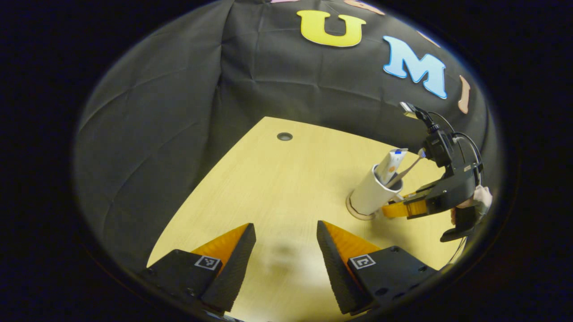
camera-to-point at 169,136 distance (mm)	524
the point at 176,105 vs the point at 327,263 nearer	point at 327,263
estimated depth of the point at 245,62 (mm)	584
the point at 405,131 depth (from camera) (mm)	586
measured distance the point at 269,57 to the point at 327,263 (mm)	858
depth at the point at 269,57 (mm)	540
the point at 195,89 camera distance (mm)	550
